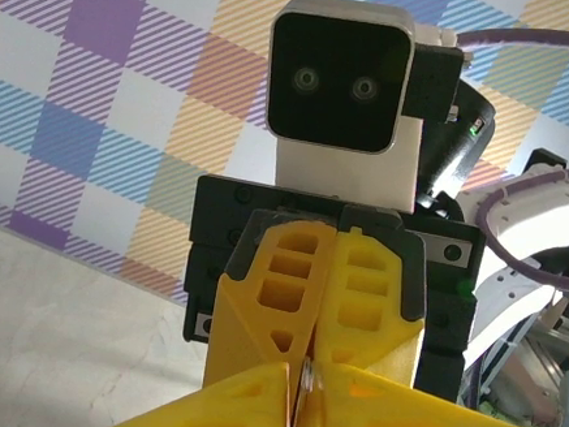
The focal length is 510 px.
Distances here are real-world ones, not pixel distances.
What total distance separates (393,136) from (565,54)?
0.598 metres

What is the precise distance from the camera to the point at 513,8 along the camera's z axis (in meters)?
0.617

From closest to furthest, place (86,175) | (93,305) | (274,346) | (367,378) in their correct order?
1. (367,378)
2. (274,346)
3. (93,305)
4. (86,175)

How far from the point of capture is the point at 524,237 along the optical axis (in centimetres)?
36.9

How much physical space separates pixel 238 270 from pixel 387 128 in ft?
0.219

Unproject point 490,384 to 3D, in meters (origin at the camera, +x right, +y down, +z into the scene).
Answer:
(0.315, 0.262, 0.778)

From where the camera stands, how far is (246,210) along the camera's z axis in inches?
6.85

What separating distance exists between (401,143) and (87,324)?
1.722ft

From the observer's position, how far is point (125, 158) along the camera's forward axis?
72.6 cm

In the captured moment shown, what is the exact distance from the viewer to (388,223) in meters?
0.155

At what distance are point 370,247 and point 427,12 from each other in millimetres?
572

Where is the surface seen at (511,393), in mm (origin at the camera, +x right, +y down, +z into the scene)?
(346, 275, 774)

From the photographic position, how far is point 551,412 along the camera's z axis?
79.6 cm

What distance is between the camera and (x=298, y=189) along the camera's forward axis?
182mm

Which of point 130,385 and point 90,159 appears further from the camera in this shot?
point 90,159

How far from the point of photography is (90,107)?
705 millimetres

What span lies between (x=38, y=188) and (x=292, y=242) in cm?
70.7

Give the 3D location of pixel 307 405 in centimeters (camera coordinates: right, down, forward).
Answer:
(0.5, 3.7, 10.0)

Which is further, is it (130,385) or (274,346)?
(130,385)

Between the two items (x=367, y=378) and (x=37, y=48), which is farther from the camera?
(x=37, y=48)

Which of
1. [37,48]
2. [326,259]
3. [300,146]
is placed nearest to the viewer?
[326,259]

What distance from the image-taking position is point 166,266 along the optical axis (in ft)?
2.553

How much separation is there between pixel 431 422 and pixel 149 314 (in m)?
0.629
